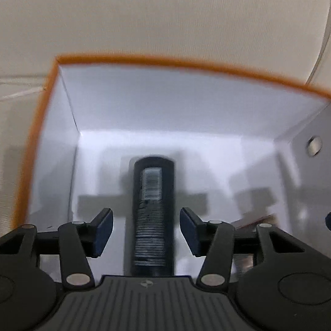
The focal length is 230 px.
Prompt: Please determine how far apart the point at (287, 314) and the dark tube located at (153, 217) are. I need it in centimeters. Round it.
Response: 17

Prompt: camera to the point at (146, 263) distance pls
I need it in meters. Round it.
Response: 0.19

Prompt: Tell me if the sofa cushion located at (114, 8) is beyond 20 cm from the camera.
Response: yes

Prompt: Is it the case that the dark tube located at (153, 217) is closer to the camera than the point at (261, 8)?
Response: yes

